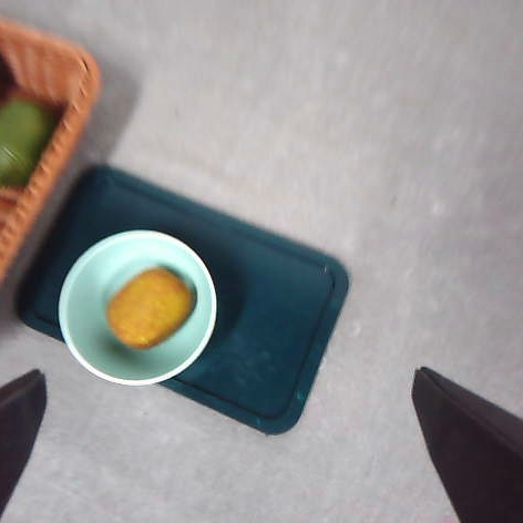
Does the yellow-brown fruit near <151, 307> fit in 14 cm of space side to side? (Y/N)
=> Y.
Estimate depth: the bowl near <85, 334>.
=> About 39.8 cm.
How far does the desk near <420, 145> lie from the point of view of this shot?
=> About 48.3 cm.
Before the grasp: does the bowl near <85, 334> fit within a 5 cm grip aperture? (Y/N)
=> N.
